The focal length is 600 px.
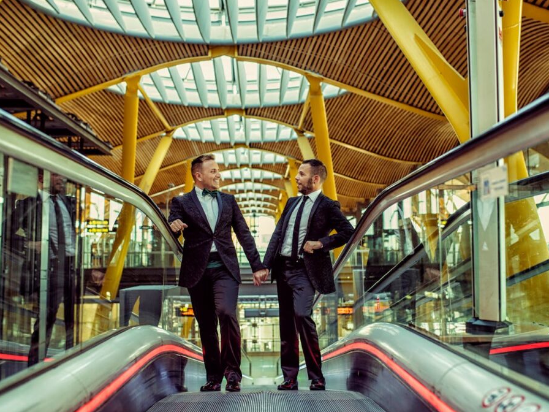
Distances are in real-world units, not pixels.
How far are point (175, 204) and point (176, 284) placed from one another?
1.69 m

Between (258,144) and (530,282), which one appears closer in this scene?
(530,282)

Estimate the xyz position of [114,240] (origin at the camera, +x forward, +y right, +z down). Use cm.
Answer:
(370, -100, 22)

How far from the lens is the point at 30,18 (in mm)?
16076

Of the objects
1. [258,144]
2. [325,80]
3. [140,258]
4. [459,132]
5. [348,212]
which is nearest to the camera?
[140,258]

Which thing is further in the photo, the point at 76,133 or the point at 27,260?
the point at 76,133

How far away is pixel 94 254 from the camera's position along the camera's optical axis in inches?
120

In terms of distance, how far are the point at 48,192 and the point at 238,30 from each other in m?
17.3

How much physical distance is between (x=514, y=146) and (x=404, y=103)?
727 inches

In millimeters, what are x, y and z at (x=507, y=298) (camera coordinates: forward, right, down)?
(2861, 1108, 438)

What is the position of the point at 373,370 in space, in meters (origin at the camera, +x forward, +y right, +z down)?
(3.67, 0.61, 1.00)

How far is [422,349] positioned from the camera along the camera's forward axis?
2.84 metres

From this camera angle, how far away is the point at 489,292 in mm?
2784

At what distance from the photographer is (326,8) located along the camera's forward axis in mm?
17691

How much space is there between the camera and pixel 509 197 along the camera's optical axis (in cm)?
237

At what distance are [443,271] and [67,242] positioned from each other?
1798 millimetres

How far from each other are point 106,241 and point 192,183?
3085cm

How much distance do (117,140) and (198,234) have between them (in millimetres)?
23167

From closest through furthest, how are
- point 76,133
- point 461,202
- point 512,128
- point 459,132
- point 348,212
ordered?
point 512,128, point 461,202, point 459,132, point 76,133, point 348,212

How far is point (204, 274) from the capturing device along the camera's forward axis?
415cm

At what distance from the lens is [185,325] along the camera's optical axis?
6.27 metres

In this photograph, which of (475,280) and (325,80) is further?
(325,80)

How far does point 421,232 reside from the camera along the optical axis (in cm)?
332
